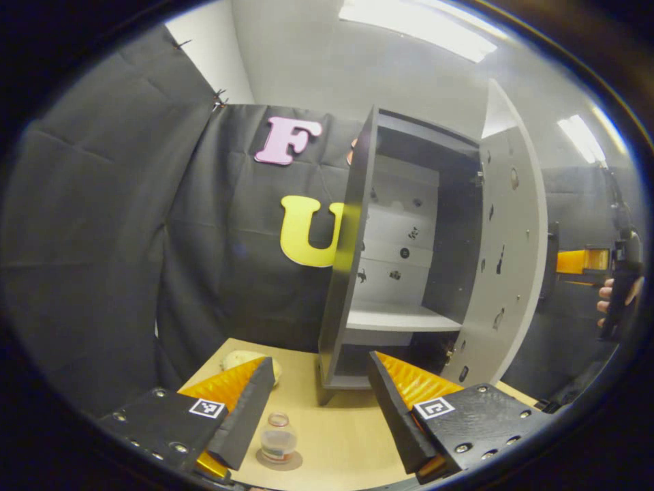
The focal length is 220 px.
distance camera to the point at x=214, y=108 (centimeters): 87
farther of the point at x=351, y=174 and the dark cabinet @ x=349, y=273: point at x=351, y=174
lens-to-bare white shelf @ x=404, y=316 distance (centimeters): 59
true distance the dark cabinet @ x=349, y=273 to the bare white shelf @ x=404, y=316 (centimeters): 27
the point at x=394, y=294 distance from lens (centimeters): 79
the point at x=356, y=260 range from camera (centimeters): 47
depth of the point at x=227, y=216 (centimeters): 86
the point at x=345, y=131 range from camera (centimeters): 101
